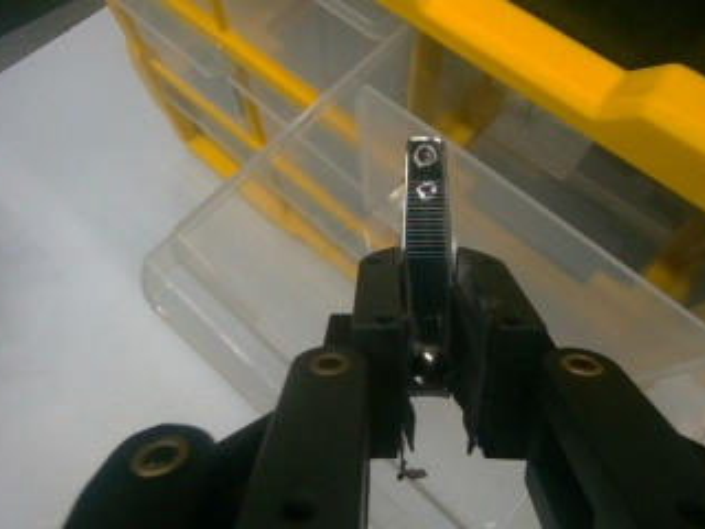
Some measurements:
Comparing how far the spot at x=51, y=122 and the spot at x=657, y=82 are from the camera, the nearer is the spot at x=657, y=82.
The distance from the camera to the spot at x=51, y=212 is 18.1 inches.
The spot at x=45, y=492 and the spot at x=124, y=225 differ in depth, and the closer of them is the spot at x=45, y=492.
